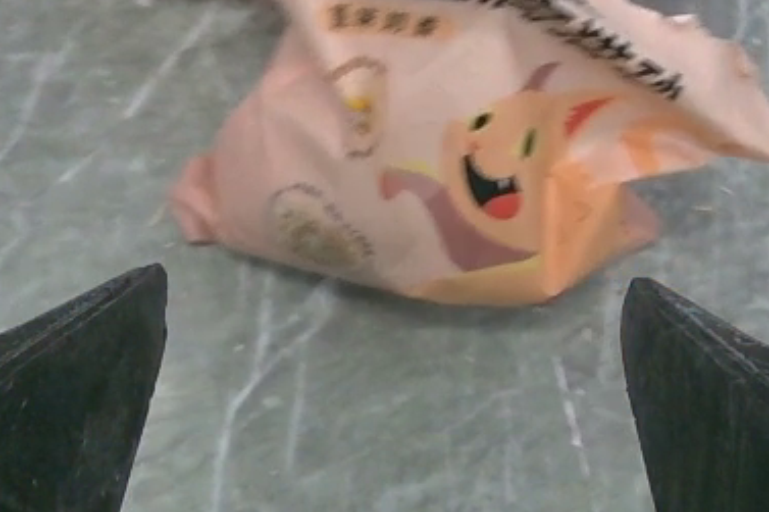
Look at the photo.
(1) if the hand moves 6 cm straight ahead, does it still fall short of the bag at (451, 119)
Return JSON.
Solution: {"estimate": true}
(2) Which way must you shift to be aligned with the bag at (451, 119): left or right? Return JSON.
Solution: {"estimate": "right"}
